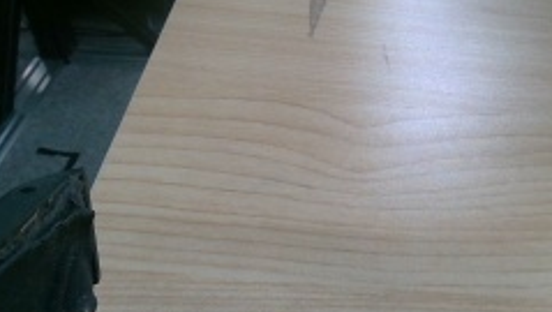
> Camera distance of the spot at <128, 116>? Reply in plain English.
Looks like 19.4 cm.
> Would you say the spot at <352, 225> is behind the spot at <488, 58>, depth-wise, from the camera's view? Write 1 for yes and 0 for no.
0
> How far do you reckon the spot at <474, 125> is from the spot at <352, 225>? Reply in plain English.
It's about 7.6 cm.
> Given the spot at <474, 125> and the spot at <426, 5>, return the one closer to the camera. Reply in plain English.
The spot at <474, 125> sits closer.
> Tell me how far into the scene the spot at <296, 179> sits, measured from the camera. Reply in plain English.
17.3 cm from the camera.
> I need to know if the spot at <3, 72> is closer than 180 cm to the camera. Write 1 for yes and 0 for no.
1
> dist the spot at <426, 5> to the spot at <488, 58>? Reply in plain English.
They're about 5.5 cm apart.
